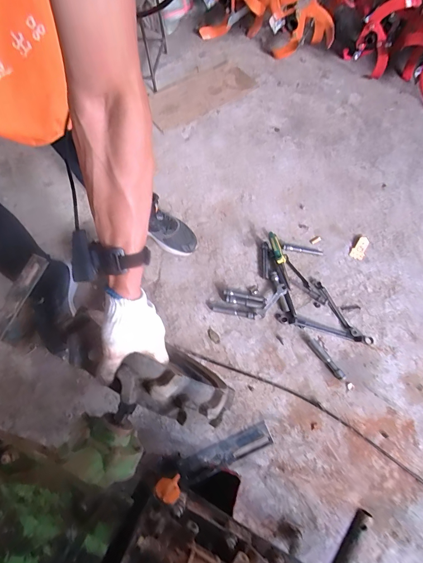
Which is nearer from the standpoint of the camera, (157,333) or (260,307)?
(157,333)

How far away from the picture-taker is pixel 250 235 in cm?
102.5

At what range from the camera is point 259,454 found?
779 millimetres

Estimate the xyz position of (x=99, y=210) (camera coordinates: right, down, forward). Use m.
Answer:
(-0.141, -0.088, 0.406)

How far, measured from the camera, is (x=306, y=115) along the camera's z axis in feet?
4.049

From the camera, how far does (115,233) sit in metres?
0.415

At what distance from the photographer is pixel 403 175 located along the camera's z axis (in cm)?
107.1

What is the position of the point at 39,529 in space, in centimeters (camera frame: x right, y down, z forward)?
(-17.0, 24.6, 30.7)

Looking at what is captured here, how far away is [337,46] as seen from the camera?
129.0 centimetres

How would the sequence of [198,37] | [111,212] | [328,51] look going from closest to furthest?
1. [111,212]
2. [328,51]
3. [198,37]

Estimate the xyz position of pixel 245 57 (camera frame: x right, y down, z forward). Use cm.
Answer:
(14.2, -91.8, 135.9)

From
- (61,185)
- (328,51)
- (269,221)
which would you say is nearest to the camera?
(269,221)

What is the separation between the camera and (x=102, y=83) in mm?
319

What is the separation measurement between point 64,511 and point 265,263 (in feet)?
2.515

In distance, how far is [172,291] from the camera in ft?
3.209

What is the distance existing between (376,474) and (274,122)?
117.0cm

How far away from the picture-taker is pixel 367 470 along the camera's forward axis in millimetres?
758

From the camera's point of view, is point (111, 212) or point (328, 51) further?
point (328, 51)

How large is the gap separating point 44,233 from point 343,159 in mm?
1058

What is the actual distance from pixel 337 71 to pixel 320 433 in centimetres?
131.6

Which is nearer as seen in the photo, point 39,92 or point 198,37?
point 39,92

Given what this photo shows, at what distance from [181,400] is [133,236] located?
0.838 ft

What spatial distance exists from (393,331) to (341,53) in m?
1.107
